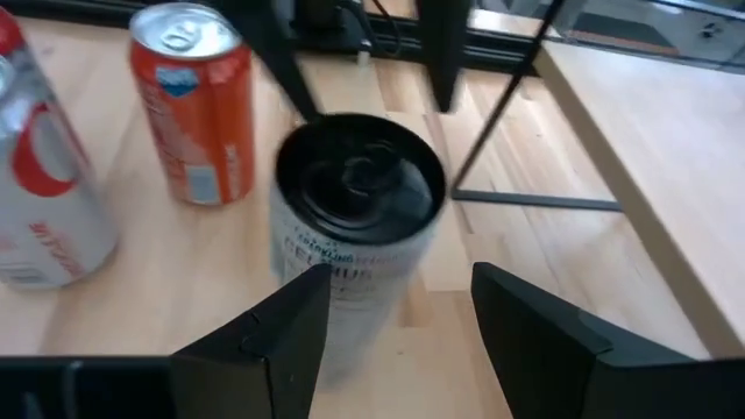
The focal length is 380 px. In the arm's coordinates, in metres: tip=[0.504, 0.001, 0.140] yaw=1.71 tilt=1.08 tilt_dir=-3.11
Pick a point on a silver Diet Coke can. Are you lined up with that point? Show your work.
Silver Diet Coke can: pixel (58, 232)
Where the gripper would land if it went straight down: (340, 405)
Error right in the image ≈ -0.157 m
Error up in the image ≈ 0.061 m
Image right, in the arm's axes = (cos(yaw), sin(yaw)) = (cos(1.71), sin(1.71)) = (-0.139, 0.990)
Image up, in the arm's axes = (-sin(yaw), cos(yaw)) = (-0.990, -0.139)
Move = error right × image right + error up × image up = -0.157 × (-0.139, 0.990) + 0.061 × (-0.990, -0.139) = (-0.039, -0.164) m
New position = tip + move = (0.504, 0.001) + (-0.039, -0.164) = (0.465, -0.163) m
Distance to move = √((-0.039)² + (-0.164)²) = 0.169 m
Lined up (within 0.02 m)? 0.169 ≥ 0.02, so no
